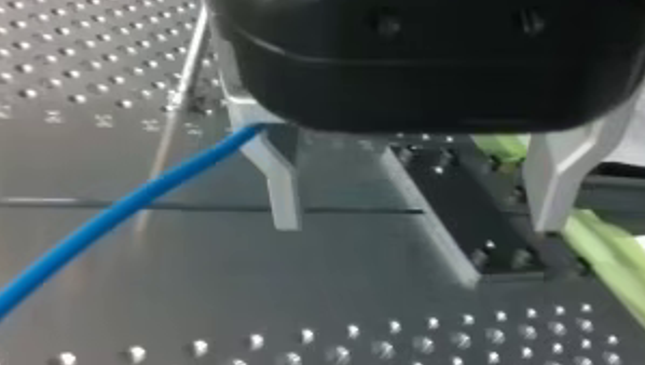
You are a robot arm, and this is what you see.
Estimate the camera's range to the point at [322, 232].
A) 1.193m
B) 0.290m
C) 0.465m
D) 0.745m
B

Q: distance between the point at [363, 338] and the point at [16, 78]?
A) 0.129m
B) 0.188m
B

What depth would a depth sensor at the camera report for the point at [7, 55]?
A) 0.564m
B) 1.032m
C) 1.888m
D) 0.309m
D

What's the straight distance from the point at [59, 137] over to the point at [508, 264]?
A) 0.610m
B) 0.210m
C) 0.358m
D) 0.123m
B

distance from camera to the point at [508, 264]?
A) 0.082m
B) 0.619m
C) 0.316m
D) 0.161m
C

